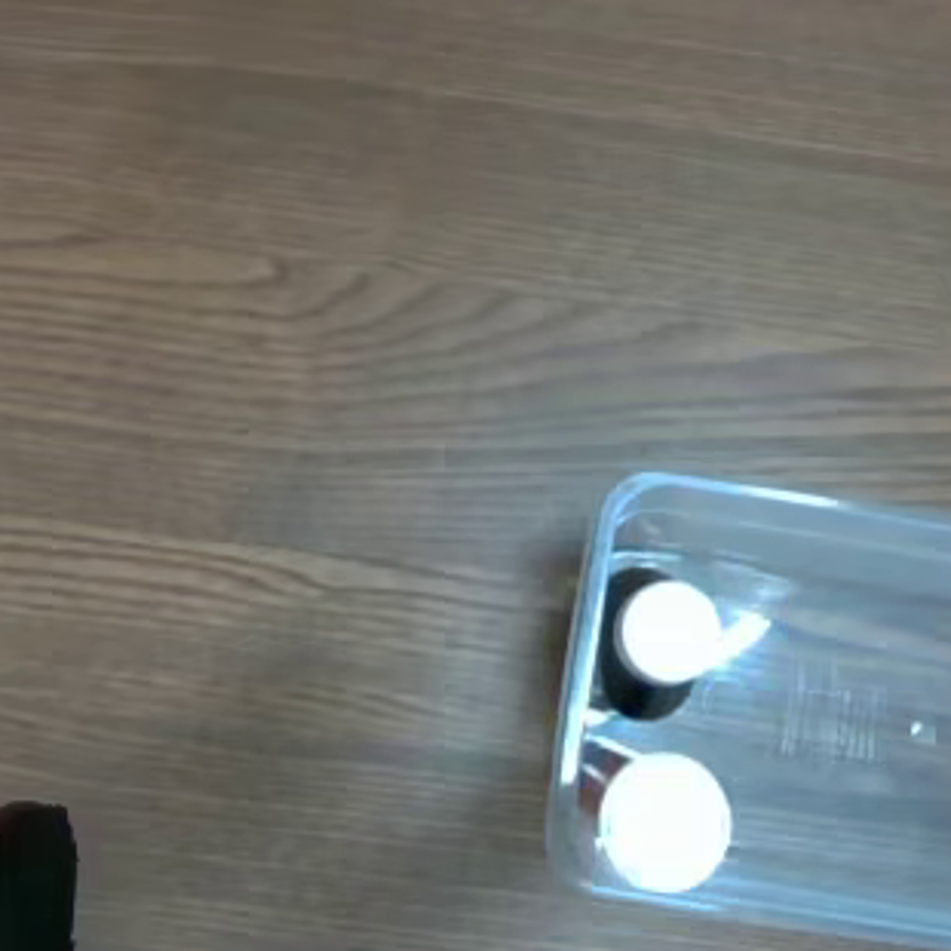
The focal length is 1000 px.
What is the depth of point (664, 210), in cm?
44.5
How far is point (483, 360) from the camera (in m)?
0.423
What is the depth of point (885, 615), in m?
0.419
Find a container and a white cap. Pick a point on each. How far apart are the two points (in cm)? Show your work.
Container: pixel (866, 725), depth: about 40.9 cm
White cap: pixel (661, 811), depth: about 25.6 cm
Offset across the image: about 10.3 cm
Depth offset = 40.9 - 25.6 = 15.3 cm
Distance = sqrt(offset across the image^2 + depth offset^2) = sqrt(10.3^2 + 15.3^2) = 18.4 cm
